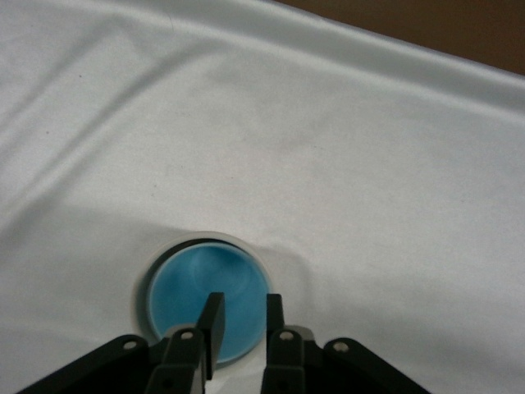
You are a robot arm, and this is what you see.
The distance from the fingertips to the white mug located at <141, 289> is 76mm.
